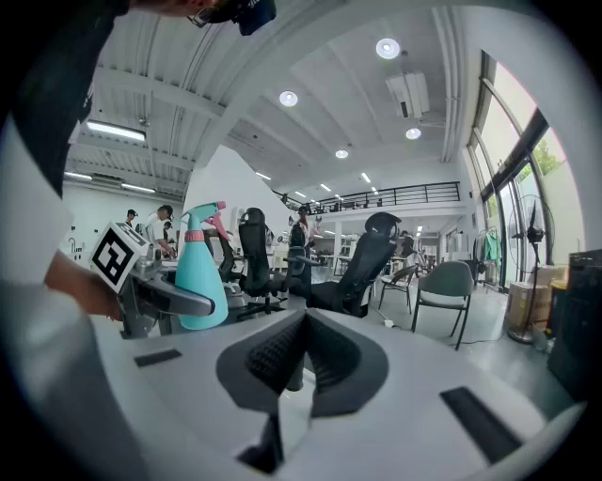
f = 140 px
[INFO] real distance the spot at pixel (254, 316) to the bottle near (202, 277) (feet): 5
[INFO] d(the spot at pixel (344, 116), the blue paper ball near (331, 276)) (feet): Not in this picture.
